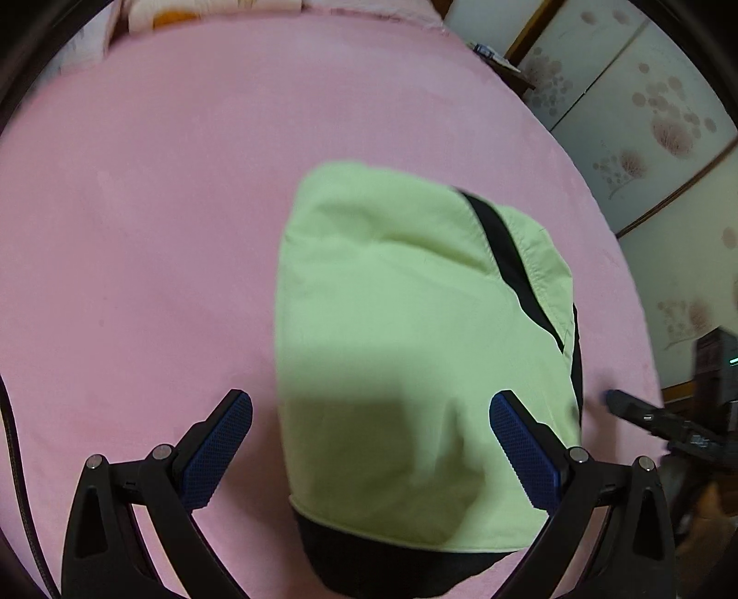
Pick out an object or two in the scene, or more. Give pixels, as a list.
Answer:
- nightstand (516, 80)
- pink bed (138, 230)

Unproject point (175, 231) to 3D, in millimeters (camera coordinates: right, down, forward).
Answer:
(-188, -78, 222)

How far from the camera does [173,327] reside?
0.640 feet

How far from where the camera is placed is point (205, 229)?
23.3 cm

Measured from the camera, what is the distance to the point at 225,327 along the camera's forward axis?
0.209m

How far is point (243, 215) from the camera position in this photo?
0.249 m

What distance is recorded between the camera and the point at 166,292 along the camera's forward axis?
0.665ft

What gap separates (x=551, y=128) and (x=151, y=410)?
1778 millimetres

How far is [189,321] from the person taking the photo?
7.94 inches

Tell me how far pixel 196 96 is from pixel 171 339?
0.393 m

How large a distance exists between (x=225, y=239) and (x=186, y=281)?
0.055 metres

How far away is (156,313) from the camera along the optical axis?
0.636ft

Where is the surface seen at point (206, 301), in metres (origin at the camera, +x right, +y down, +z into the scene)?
(-0.137, -0.008, 0.212)

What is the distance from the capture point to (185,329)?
0.650ft
